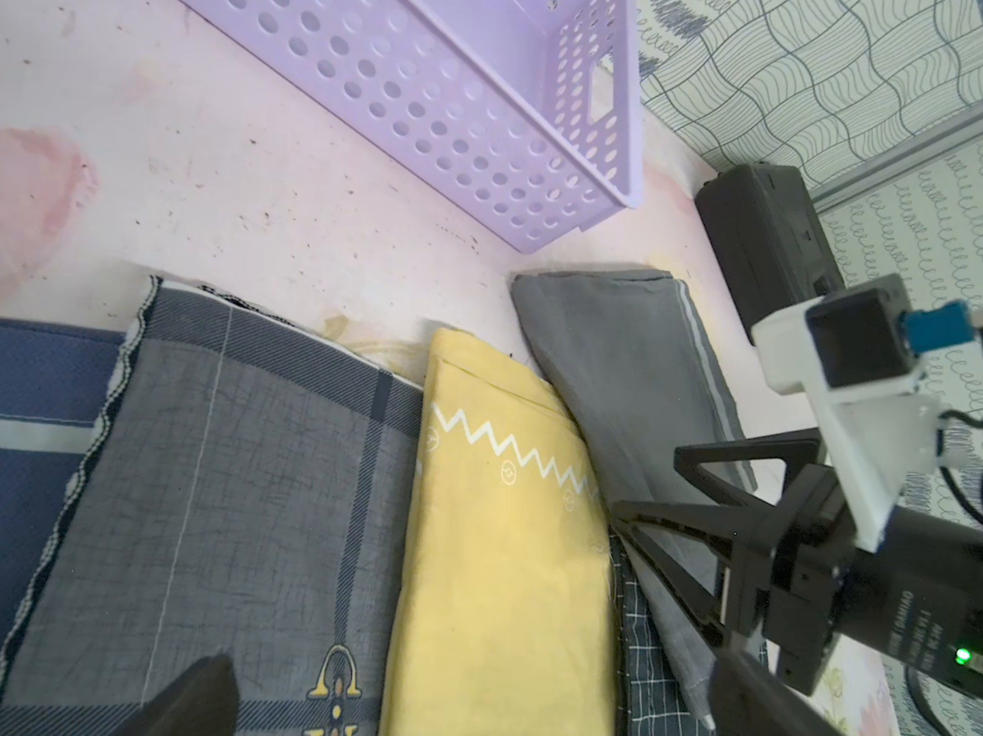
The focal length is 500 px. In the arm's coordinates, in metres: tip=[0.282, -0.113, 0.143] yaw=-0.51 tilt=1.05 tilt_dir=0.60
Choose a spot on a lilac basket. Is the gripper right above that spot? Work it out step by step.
Lilac basket: pixel (449, 57)
Where the gripper would land: (283, 664)
Offset right in the image: about 0.016 m
Offset up in the image: about 0.235 m
Image right, in the arm's axes = (cos(yaw), sin(yaw)) = (cos(-0.51), sin(-0.51)) = (0.873, -0.488)
Image up, in the arm's axes = (-sin(yaw), cos(yaw)) = (0.488, 0.873)
Move = offset right * image right + offset up * image up = 0.016 * (0.873, -0.488) + 0.235 * (0.488, 0.873) = (0.129, 0.197) m
Target = tip + move = (0.282, -0.113) + (0.129, 0.197) = (0.411, 0.084) m
Length of the move = sqrt(0.129^2 + 0.197^2) = 0.235 m
Lined up (within 0.02 m)? 0.235 >= 0.02, so no
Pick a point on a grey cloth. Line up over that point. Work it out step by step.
Grey cloth: pixel (614, 333)
Where the gripper would land: (283, 664)
Offset right in the image: about 0.202 m
Offset up in the image: about 0.194 m
Image right, in the arm's axes = (cos(yaw), sin(yaw)) = (cos(-0.51), sin(-0.51)) = (0.873, -0.488)
Image up, in the arm's axes = (-sin(yaw), cos(yaw)) = (0.488, 0.873)
Move = offset right * image right + offset up * image up = 0.202 * (0.873, -0.488) + 0.194 * (0.488, 0.873) = (0.271, 0.071) m
Target = tip + move = (0.282, -0.113) + (0.271, 0.071) = (0.553, -0.042) m
Length of the move = sqrt(0.271^2 + 0.071^2) = 0.280 m
Lined up to begin with (within 0.02 m)? 0.280 >= 0.02, so no
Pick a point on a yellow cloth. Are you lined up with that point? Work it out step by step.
Yellow cloth: pixel (499, 701)
Where the gripper would land: (283, 664)
Offset right in the image: about 0.096 m
Offset up in the image: about -0.016 m
Image right, in the arm's axes = (cos(yaw), sin(yaw)) = (cos(-0.51), sin(-0.51)) = (0.873, -0.488)
Image up, in the arm's axes = (-sin(yaw), cos(yaw)) = (0.488, 0.873)
Move = offset right * image right + offset up * image up = 0.096 * (0.873, -0.488) + (-0.016) * (0.488, 0.873) = (0.076, -0.061) m
Target = tip + move = (0.282, -0.113) + (0.076, -0.061) = (0.358, -0.174) m
Length of the move = sqrt(0.076^2 + (-0.061)^2) = 0.097 m
Lined up (within 0.02 m)? 0.097 >= 0.02, so no
